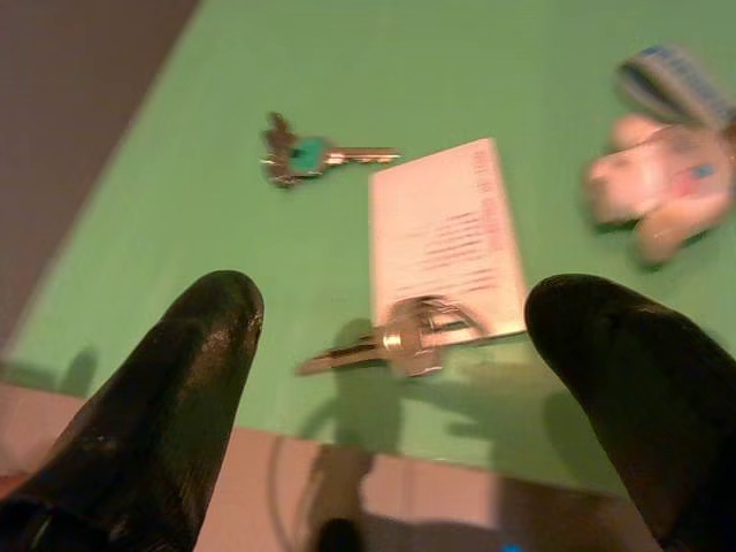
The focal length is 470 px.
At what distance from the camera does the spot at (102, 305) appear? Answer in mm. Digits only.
218

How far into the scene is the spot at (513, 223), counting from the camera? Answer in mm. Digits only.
161

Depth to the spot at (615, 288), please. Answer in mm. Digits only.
85

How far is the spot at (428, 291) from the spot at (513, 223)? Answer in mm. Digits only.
38

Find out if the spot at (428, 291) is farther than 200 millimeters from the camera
No

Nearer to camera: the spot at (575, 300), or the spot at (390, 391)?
spot at (575, 300)

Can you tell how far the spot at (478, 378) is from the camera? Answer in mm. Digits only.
141

